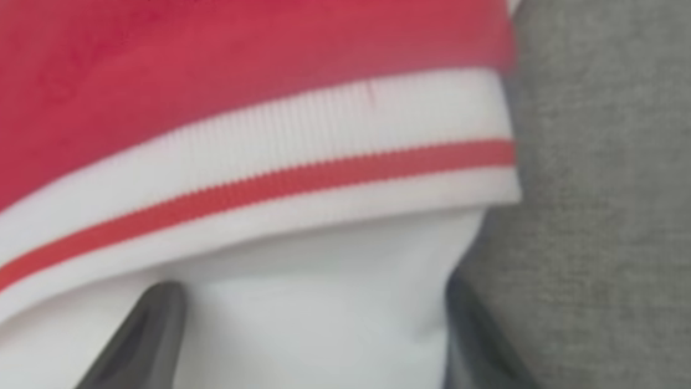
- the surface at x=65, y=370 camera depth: 10.0cm
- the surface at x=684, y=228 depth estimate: 7.6cm
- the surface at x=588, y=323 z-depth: 7.8cm
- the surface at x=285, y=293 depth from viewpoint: 8.9cm
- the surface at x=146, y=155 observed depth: 8.7cm
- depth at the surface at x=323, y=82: 8.2cm
